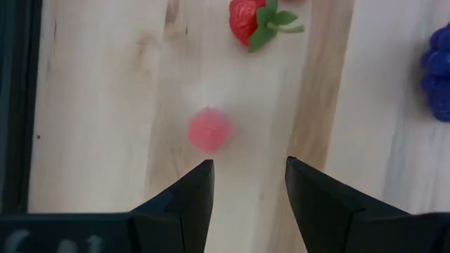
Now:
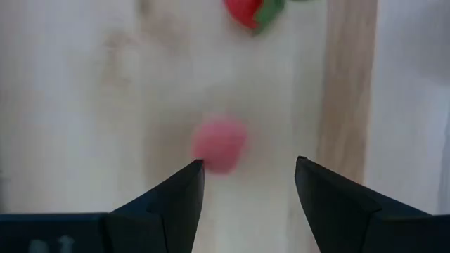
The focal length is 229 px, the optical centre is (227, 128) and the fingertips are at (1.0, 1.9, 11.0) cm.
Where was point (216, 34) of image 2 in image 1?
[222, 48]
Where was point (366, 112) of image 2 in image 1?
[331, 122]
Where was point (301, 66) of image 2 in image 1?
[283, 81]
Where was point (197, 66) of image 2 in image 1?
[205, 70]
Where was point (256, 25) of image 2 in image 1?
[251, 45]
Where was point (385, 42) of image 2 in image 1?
[351, 70]
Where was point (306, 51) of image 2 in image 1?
[288, 70]
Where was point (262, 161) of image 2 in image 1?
[243, 149]
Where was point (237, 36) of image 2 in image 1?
[237, 52]
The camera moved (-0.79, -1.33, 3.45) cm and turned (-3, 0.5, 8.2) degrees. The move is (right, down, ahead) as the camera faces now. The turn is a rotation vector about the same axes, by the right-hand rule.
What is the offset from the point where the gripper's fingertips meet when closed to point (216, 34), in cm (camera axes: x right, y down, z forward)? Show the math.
Same point in image 1: (222, 48)
Lens distortion: small
With the camera's turn undone = (222, 48) rotated by (3, -0.5, -8.2) degrees = (207, 36)
Disparity in x = 207 - 216 = -9 px, too small to triangulate
Depth by eye: about 12.5 cm
Right of the camera = (x - centre x) * depth / focal length = (216 - 227) * 12.5 / 229 = -0.6 cm
Down from the camera = (y - centre y) * depth / focal length = (34 - 128) * 12.5 / 229 = -5.1 cm
From the fingertips = (right, down, depth) - fingertips = (-0.6, -5.1, 12.5) - (1.0, 1.9, 11.0) = (-1.6, -7.0, 1.5) cm
Between the fingers? no
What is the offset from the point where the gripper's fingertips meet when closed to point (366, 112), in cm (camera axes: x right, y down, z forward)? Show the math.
Same point in image 1: (331, 122)
Lens distortion: small
With the camera's turn undone = (331, 122) rotated by (3, -0.5, -8.2) degrees = (326, 95)
Disparity in x = 326 - 366 = -40 px
Pixels from centre = 326 - 227 = 99 px
Depth = (focal length * move right - pixels from centre * move ahead) / disparity = (229 * (-0.79) - 99 * 3.45) / (-40) = (-180.91 - 341.55) / (-40) = -522.46 / (-40) = 13.1 cm
Right of the camera = (x - centre x) * depth / focal length = (366 - 227) * 13.1 / 229 = 8.0 cm
Down from the camera = (y - centre y) * depth / focal length = (112 - 128) * 13.1 / 229 = -0.9 cm
From the fingertips = (right, down, depth) - fingertips = (8.0, -0.9, 13.1) - (1.0, 1.9, 11.0) = (7.0, -2.8, 2.1) cm
Between the fingers? no
